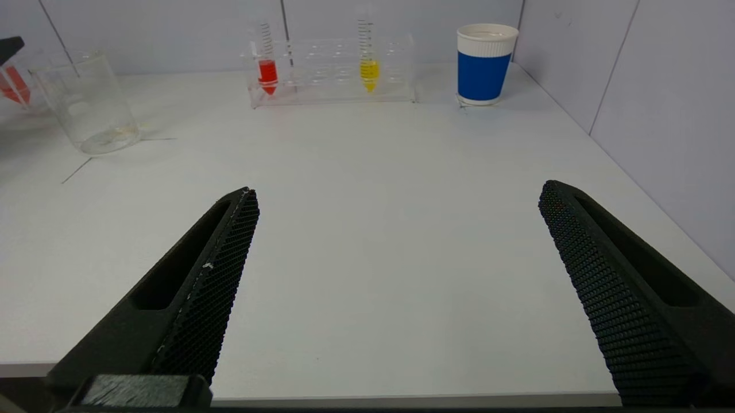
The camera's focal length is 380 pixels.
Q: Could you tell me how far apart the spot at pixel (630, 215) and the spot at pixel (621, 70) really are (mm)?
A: 163
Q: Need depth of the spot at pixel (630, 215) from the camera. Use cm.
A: 32.8
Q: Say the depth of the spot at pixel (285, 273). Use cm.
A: 28.9
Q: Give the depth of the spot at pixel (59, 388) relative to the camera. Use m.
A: 0.062
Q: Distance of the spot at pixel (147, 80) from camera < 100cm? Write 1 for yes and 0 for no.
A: 1
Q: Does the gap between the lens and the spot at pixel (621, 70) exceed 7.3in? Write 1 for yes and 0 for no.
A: 1
